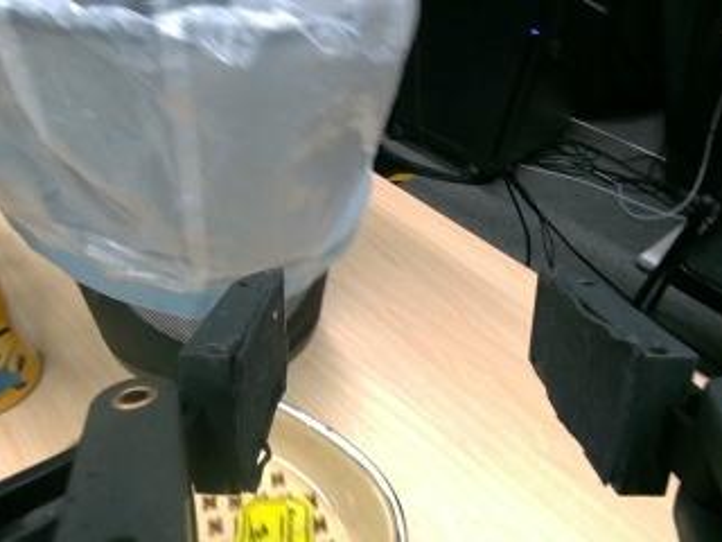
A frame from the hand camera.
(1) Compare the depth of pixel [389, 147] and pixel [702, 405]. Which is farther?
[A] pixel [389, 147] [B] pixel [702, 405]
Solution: [A] pixel [389, 147]
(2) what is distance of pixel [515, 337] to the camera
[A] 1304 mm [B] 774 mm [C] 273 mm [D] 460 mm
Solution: [D] 460 mm
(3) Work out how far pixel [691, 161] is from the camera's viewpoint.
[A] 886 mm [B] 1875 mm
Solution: [B] 1875 mm
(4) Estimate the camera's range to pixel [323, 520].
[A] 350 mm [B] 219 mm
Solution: [B] 219 mm
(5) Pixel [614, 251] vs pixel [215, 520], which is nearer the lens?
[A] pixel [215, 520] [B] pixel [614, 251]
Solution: [A] pixel [215, 520]
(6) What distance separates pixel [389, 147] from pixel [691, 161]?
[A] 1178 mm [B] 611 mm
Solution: [A] 1178 mm
